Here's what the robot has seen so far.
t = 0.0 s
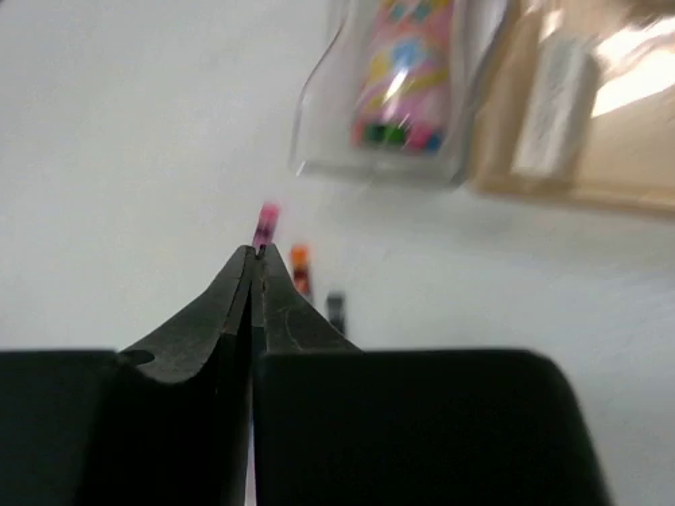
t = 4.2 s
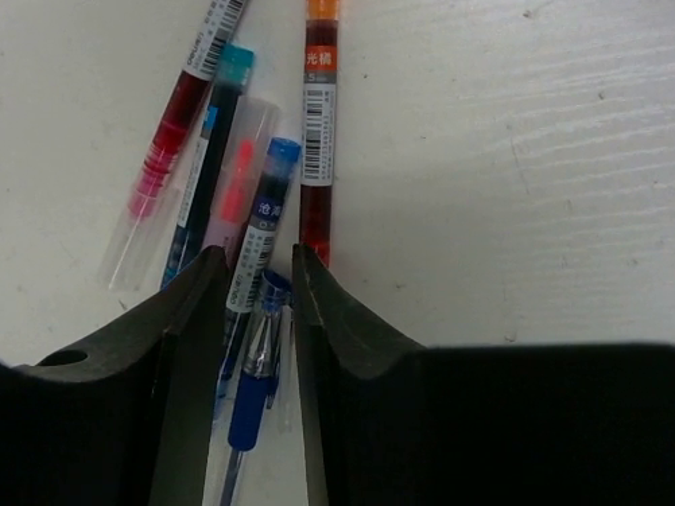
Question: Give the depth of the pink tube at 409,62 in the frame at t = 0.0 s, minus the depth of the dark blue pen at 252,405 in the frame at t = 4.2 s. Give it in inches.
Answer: 1.8 inches

